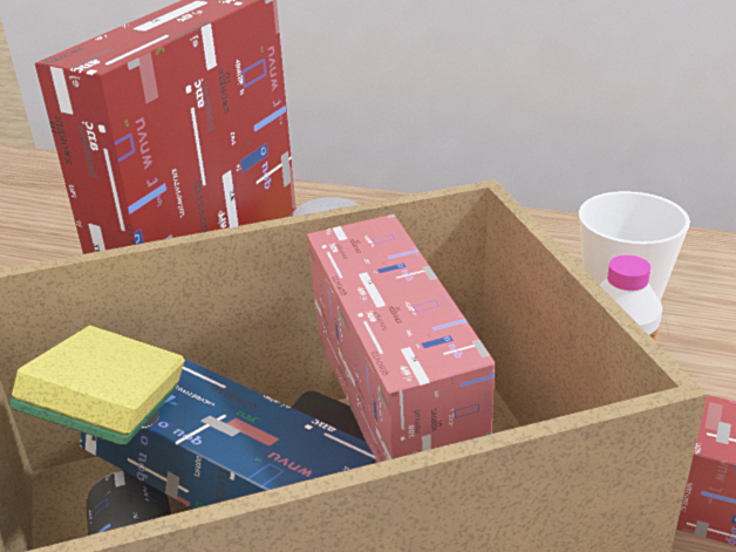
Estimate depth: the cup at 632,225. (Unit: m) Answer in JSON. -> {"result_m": 0.815}
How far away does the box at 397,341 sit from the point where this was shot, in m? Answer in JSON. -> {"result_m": 0.499}
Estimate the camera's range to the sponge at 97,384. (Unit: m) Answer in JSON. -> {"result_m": 0.484}
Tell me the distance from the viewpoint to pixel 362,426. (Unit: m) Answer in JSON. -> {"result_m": 0.562}
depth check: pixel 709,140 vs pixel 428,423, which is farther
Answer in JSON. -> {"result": "pixel 709,140"}
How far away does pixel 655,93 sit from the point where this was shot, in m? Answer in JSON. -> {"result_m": 1.023}
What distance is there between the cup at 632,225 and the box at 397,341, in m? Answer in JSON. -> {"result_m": 0.396}
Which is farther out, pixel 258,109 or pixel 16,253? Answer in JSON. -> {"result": "pixel 16,253"}
